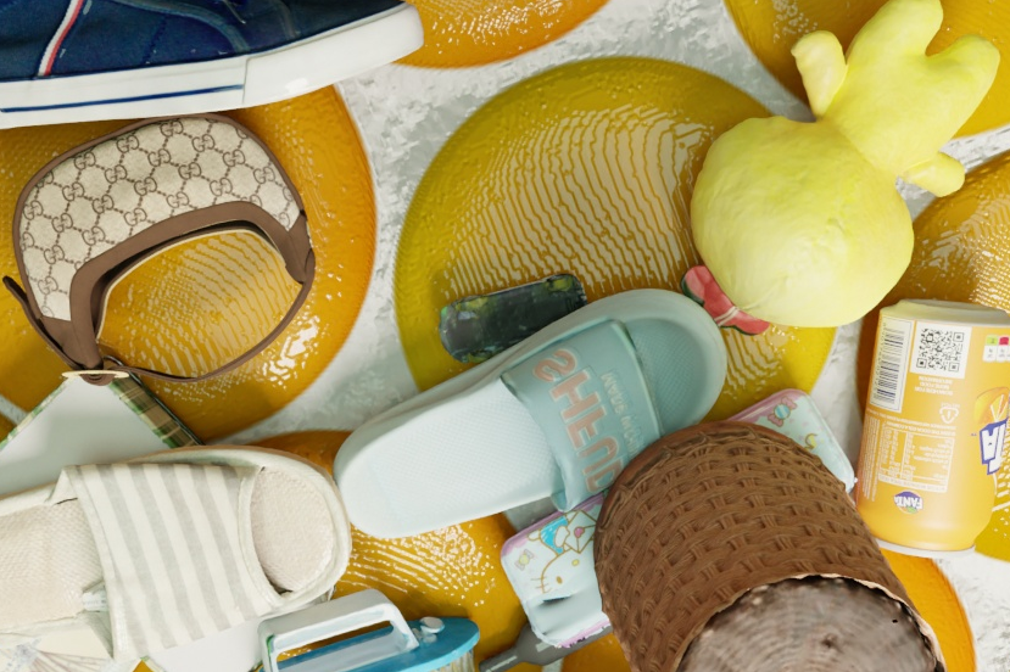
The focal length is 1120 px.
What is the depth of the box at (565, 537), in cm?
67.4
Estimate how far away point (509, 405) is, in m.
0.61
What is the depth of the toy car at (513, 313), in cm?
66.4
